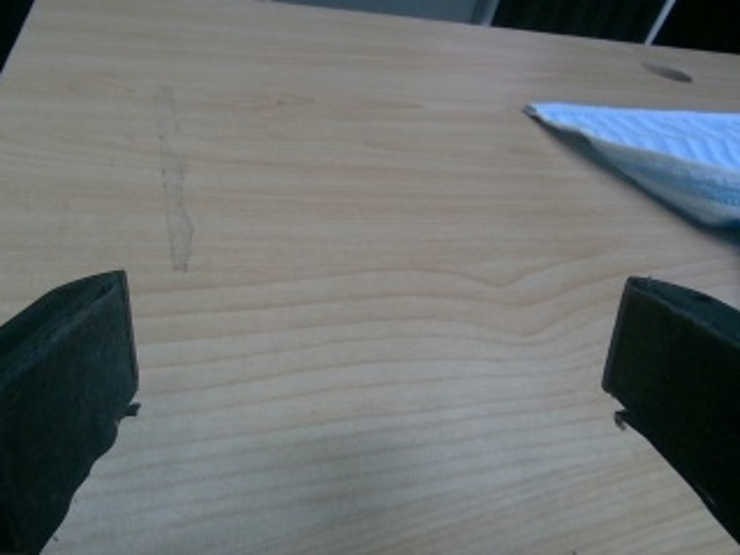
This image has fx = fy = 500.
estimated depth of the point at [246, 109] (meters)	0.276
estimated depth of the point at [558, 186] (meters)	0.274
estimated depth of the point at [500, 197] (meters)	0.253
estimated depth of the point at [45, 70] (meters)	0.267
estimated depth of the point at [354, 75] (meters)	0.339
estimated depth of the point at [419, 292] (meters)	0.190
